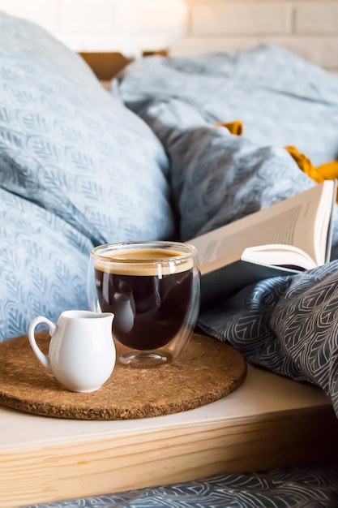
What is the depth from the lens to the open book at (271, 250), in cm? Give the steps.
Opposite edges: (202, 305), (336, 183)
Physical size parallel to the image plane ≈ 16.4 cm
Size in the image = √((336 - 202)² + (305 - 183)²) = 181 px
Focal length ≈ 1060 px
Distance from the camera = focal length × physical size / size in the image = 1060 × 16.4 / 181 = 96.0 cm
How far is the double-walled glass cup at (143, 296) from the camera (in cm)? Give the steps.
Opposite edges: (143, 241), (143, 367)
Physical size parallel to the image plane ≈ 9.9 cm
Size in the image = 367 - 241 = 126 px
Distance from the camera = focal length × physical size / size in the image = 1060 × 9.9 / 126 = 83.3 cm
